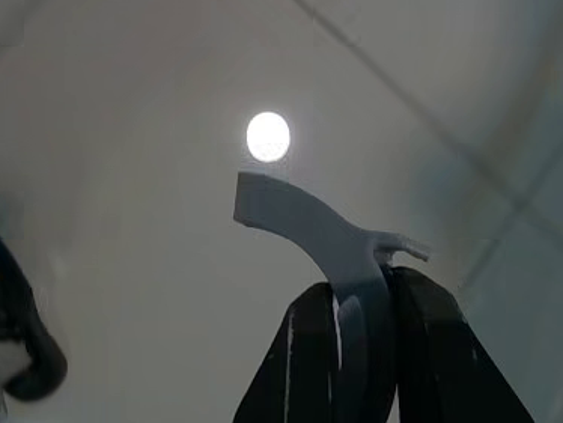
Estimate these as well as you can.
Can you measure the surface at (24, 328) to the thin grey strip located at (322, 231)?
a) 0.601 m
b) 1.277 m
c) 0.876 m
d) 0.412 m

a)

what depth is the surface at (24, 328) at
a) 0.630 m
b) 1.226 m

a)

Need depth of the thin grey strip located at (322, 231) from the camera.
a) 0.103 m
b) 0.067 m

a)

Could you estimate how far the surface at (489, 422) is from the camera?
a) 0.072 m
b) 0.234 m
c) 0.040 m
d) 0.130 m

a)

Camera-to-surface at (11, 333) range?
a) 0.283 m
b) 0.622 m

b)

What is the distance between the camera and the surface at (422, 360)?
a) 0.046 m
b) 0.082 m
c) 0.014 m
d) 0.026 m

b)

